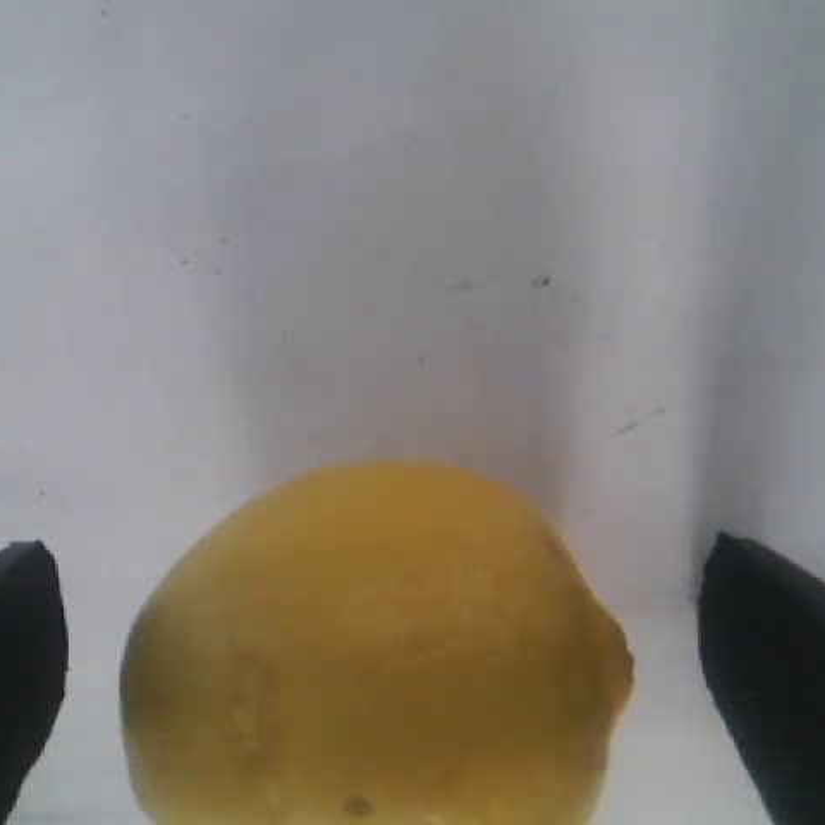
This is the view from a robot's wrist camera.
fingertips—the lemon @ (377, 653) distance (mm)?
Distance is 31 millimetres.
